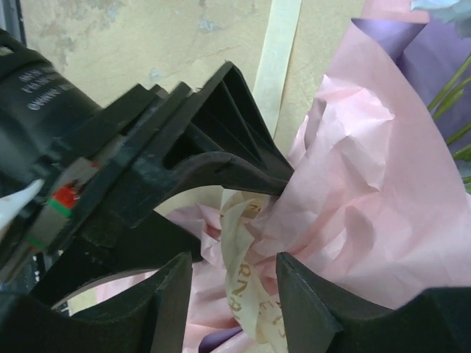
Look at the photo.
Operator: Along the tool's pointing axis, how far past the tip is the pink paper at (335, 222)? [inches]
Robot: 0.3 in forward.
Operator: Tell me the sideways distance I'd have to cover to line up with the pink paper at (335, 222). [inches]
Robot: Just about 1.8 in to the right.
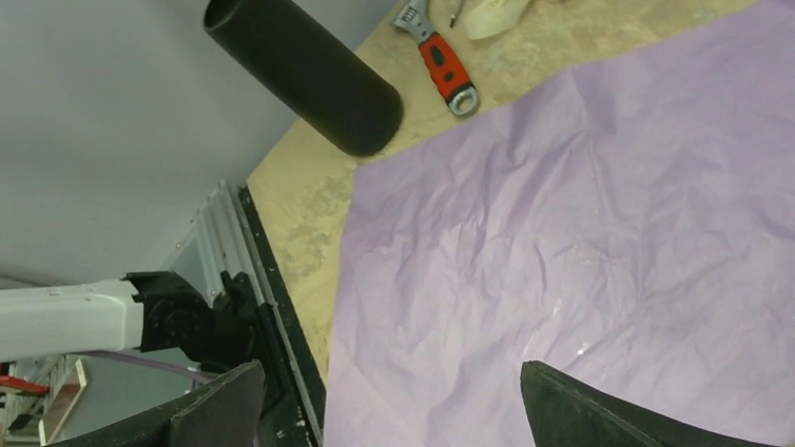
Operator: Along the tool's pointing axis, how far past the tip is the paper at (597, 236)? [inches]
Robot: 7.4 in forward.
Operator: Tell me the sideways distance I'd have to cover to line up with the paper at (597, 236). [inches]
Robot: Just about 6.2 in to the right.
